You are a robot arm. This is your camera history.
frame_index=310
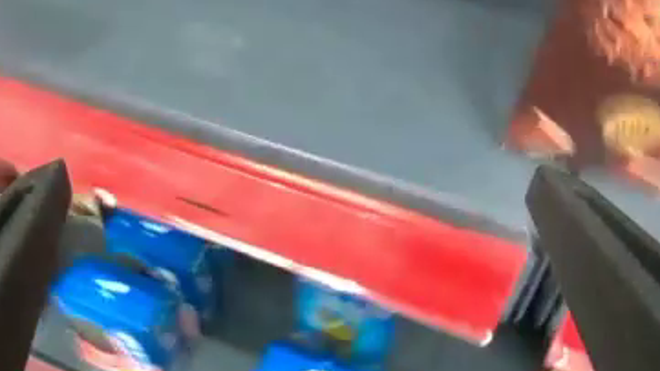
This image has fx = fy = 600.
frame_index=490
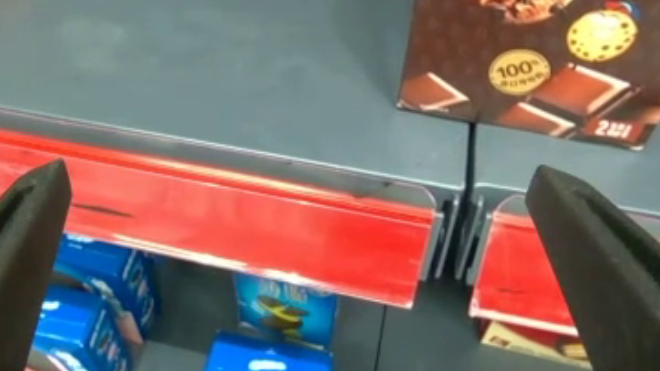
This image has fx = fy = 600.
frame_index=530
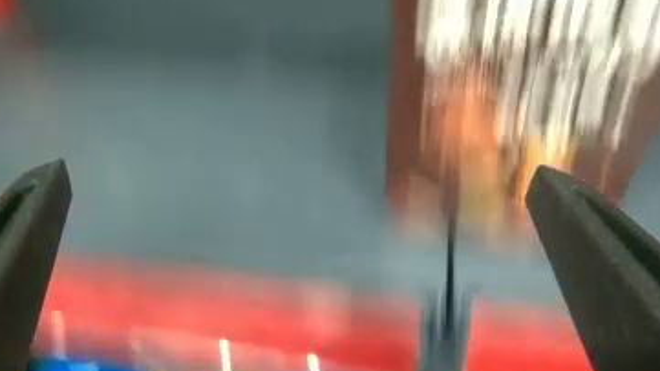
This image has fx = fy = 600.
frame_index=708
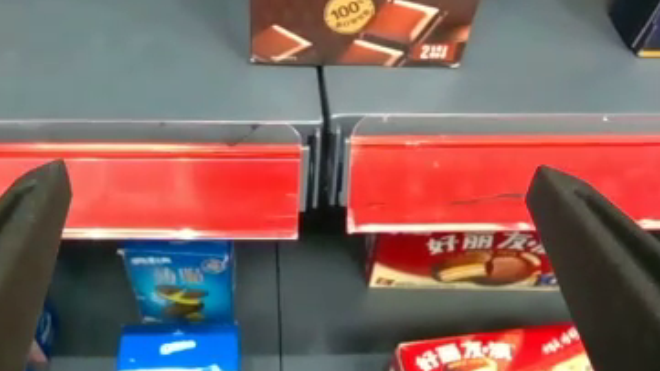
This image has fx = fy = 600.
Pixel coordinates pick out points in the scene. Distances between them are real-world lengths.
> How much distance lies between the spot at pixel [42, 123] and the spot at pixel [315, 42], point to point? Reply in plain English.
The real-world distance between the spot at pixel [42, 123] and the spot at pixel [315, 42] is approximately 11.6 centimeters.
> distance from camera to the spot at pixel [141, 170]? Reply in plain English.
The depth at the spot at pixel [141, 170] is 23.1 centimeters.
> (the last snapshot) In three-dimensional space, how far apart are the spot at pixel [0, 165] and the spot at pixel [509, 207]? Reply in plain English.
The Euclidean distance from the spot at pixel [0, 165] to the spot at pixel [509, 207] measures 20.8 centimeters.
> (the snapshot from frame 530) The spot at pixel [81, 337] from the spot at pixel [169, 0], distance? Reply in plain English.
The direct distance between the spot at pixel [81, 337] and the spot at pixel [169, 0] works out to 25.8 centimeters.
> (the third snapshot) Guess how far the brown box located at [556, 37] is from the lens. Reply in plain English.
The brown box located at [556, 37] appears at a camera distance of 18.8 centimeters.
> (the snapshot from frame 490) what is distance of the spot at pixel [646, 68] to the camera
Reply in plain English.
From the look of it, the spot at pixel [646, 68] is 20.6 centimeters from the camera.
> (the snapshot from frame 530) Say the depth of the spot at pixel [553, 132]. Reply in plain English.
The camera's distance to the spot at pixel [553, 132] comes out to 21.6 centimeters.
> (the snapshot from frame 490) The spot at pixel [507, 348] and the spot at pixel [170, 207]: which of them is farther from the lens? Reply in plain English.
Of the pair the spot at pixel [507, 348] and the spot at pixel [170, 207], the one farther out is the spot at pixel [507, 348].
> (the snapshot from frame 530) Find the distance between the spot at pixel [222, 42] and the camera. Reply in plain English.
The distance from the camera to the spot at pixel [222, 42] is 39.5 centimeters.
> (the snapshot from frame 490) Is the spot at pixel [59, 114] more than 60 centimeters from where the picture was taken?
No
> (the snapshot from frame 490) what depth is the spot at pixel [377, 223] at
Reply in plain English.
The z-distance from the camera to the spot at pixel [377, 223] is 21.9 centimeters.
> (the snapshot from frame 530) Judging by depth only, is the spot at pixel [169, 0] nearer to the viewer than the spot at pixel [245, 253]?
No
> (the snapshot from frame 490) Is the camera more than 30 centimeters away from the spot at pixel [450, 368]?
Yes
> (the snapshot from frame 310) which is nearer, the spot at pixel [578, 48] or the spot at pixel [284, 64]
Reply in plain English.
Measured from the camera, the closer of the spot at pixel [578, 48] and the spot at pixel [284, 64] is the spot at pixel [578, 48].
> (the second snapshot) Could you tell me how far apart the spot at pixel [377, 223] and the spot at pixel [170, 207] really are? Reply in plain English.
The spot at pixel [377, 223] and the spot at pixel [170, 207] are 8.1 centimeters apart.
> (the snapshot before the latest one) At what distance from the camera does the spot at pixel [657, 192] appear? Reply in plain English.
From the lens, the spot at pixel [657, 192] is about 29.5 centimeters away.
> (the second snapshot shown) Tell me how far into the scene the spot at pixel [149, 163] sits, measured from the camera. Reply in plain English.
Looking through the camera, the spot at pixel [149, 163] is about 22.6 centimeters away.
